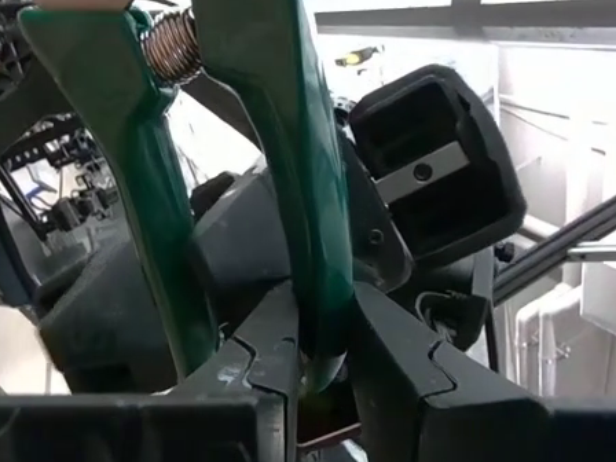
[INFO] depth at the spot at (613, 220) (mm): 619
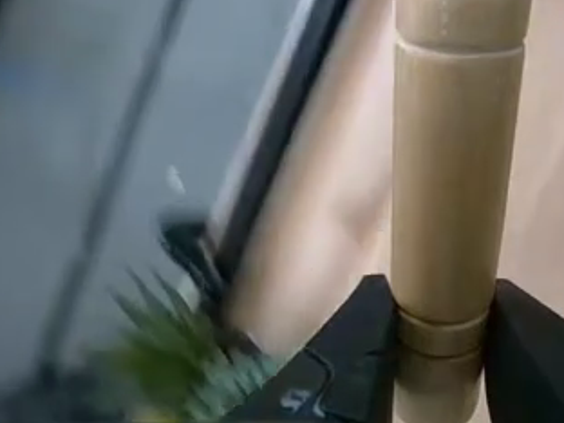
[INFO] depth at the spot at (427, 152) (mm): 74
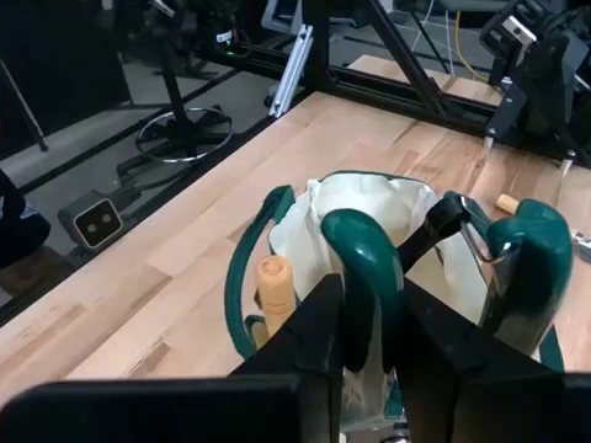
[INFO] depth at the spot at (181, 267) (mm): 431
